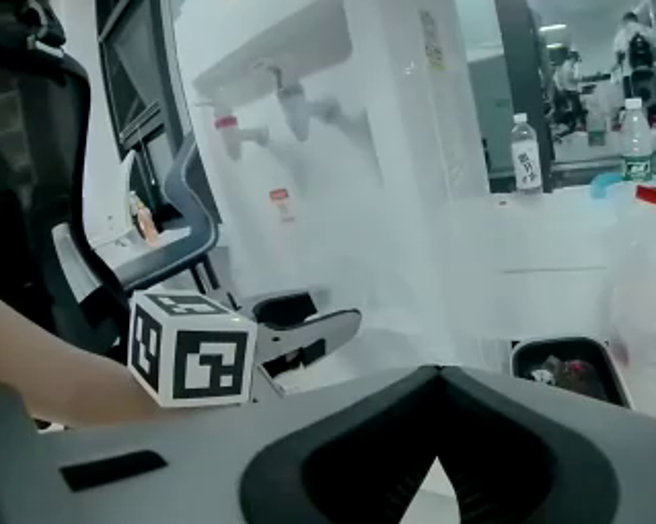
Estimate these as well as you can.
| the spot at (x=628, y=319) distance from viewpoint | 31 cm. |
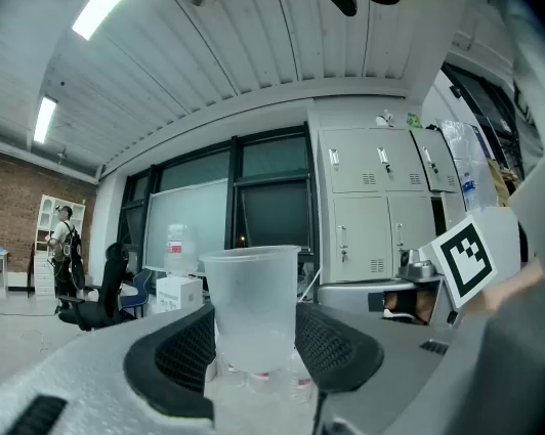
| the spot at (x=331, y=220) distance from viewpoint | 78 cm. |
